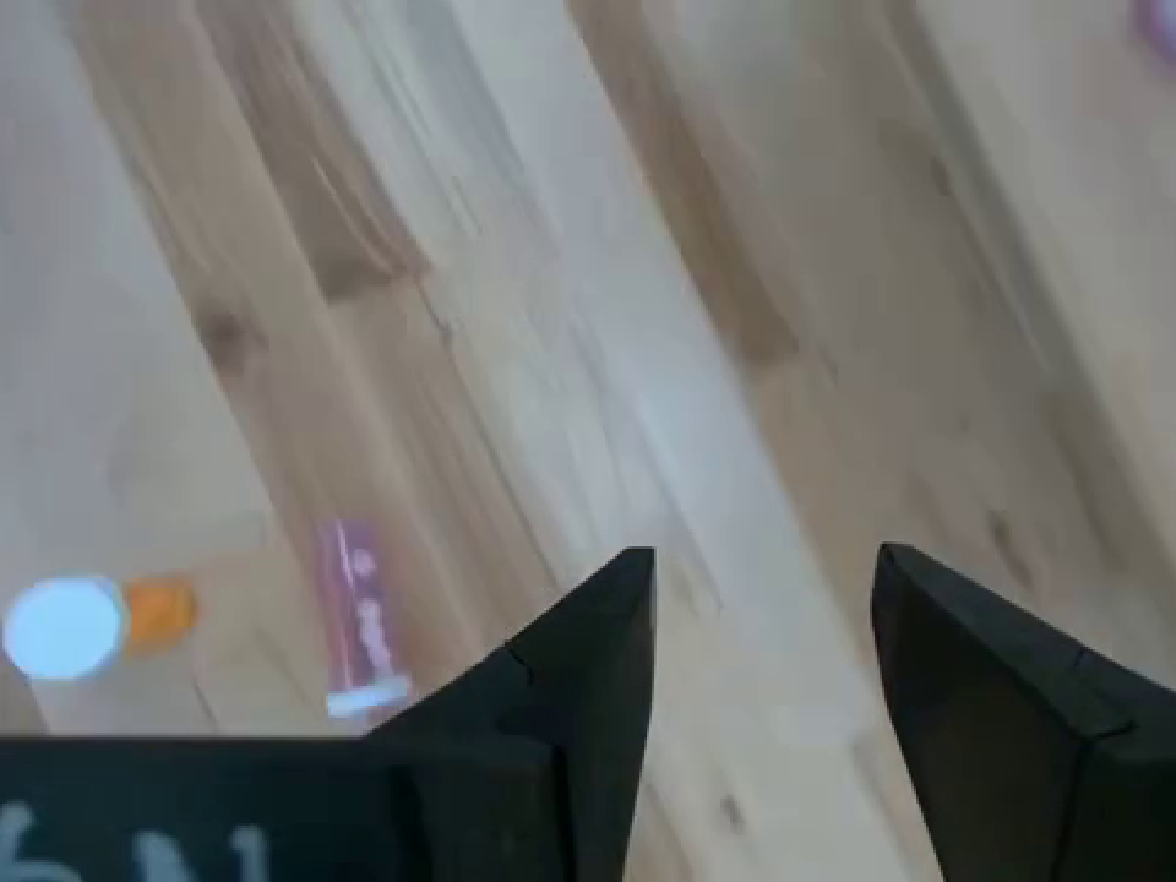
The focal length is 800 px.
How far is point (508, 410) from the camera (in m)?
0.294
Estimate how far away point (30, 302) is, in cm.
25.9
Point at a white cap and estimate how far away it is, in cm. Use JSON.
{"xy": [62, 635], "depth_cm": 20.0}
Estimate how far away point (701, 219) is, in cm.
32.2
